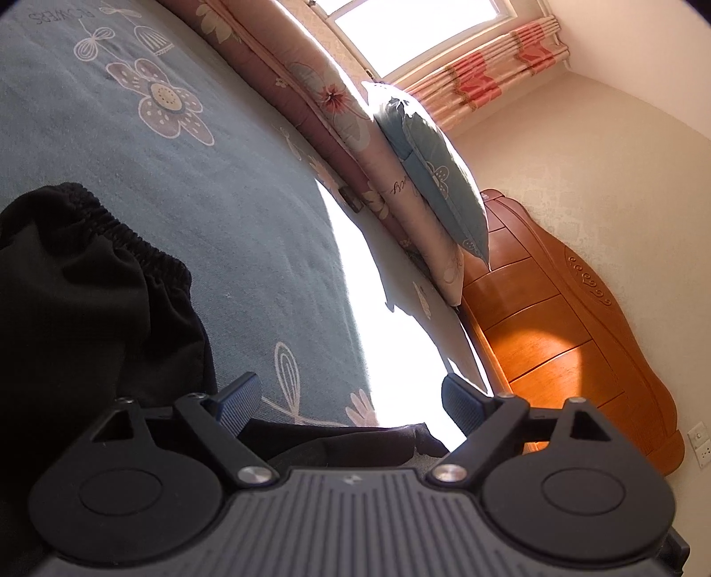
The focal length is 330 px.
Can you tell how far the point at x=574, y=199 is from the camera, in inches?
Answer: 57.5
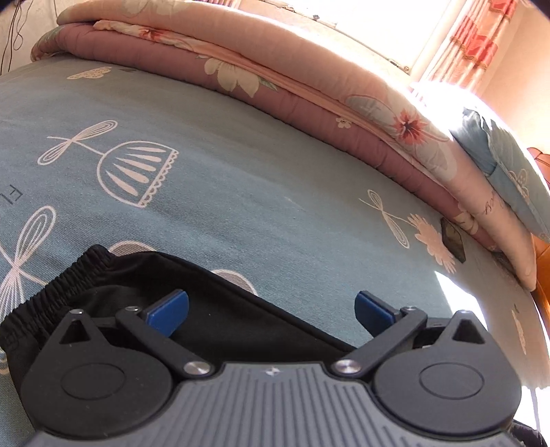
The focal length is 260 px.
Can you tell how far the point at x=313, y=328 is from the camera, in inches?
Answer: 7.2
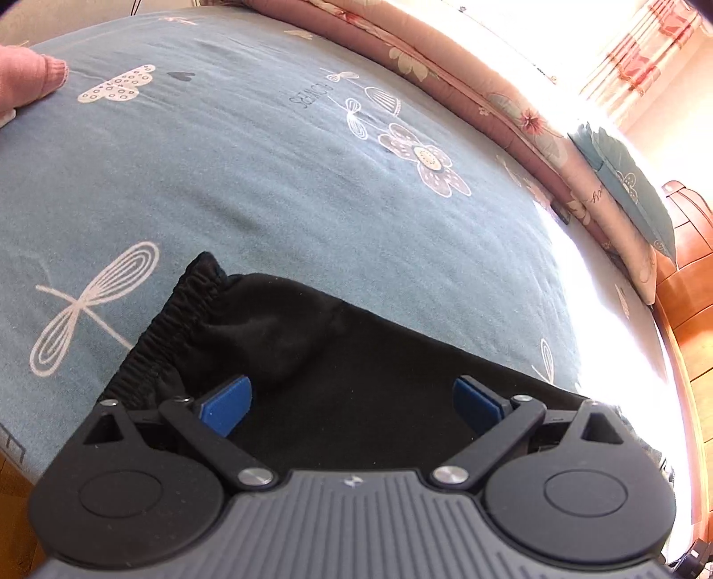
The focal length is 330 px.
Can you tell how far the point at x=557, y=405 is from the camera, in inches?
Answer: 11.7
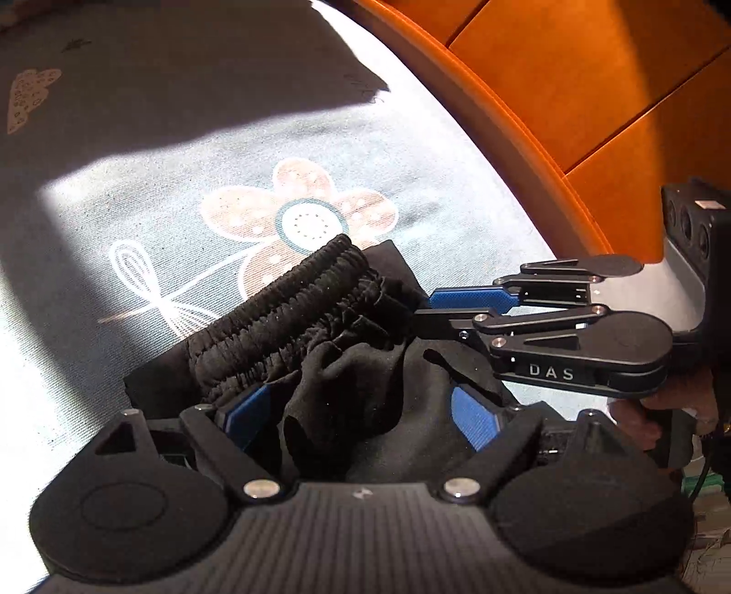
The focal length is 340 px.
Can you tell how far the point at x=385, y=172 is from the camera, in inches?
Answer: 13.3
